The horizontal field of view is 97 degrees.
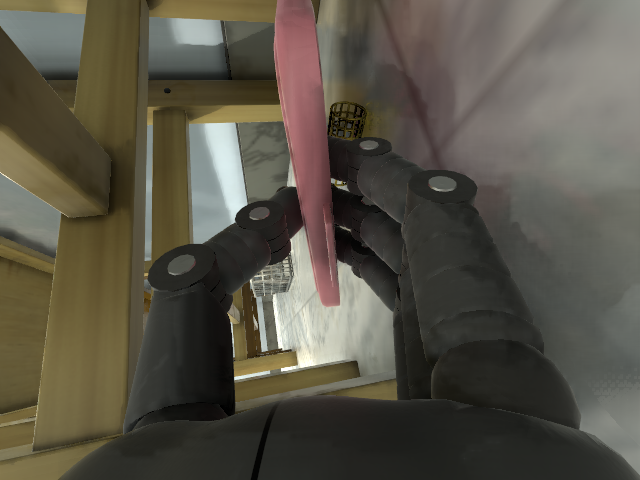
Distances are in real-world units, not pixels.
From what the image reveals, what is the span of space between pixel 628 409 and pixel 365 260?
87 millimetres

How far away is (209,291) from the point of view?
0.283 feet

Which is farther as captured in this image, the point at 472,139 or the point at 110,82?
the point at 110,82

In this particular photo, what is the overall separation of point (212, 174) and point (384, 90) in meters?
0.541

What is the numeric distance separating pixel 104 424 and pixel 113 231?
10.4 centimetres

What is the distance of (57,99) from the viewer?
14.0 cm

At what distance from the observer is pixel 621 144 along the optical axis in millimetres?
71

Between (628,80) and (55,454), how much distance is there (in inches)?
9.68

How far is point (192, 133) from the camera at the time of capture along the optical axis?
516mm

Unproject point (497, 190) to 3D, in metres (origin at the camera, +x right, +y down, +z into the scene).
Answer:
(0.067, -0.019, 0.108)

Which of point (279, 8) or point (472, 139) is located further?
point (472, 139)

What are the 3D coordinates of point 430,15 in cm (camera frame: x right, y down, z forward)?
(5.2, -10.5, 13.4)

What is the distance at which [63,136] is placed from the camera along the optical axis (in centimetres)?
14.2

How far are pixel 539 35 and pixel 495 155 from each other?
0.037 meters

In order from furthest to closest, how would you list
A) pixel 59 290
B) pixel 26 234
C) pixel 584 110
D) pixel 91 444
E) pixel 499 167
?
pixel 26 234 → pixel 59 290 → pixel 91 444 → pixel 499 167 → pixel 584 110

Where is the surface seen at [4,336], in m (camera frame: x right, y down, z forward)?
(-0.790, 0.242, 0.715)

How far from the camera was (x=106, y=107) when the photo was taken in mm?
204

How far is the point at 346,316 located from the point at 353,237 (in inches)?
8.86

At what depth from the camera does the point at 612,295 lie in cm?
7.6

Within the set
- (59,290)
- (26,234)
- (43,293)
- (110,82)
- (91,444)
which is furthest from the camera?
(43,293)

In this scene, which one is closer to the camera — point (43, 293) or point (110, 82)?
point (110, 82)

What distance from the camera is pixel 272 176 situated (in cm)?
67.5

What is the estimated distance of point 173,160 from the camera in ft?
1.170
